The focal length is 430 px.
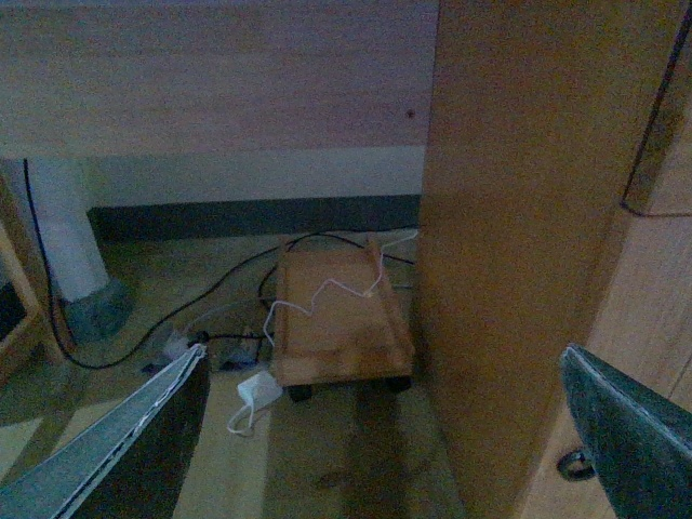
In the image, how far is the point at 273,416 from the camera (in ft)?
2.512

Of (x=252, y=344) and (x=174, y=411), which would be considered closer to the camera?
(x=174, y=411)

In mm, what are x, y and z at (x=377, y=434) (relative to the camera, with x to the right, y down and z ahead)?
(54, 292, 739)

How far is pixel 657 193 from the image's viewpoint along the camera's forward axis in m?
0.240

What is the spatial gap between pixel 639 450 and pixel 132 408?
91 mm

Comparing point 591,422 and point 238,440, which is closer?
point 591,422

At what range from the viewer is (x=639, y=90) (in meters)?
0.232

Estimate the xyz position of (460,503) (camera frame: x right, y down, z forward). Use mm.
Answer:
(171, 359, 642)

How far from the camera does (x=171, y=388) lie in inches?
3.22

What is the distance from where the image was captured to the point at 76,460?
6.5cm

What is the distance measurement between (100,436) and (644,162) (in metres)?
0.279

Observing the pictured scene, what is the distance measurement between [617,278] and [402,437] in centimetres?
55.2

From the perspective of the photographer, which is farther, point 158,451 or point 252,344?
point 252,344

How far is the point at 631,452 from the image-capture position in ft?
0.258

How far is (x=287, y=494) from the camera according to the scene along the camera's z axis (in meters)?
0.655

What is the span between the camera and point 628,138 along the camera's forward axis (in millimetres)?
243

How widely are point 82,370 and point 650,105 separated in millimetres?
971
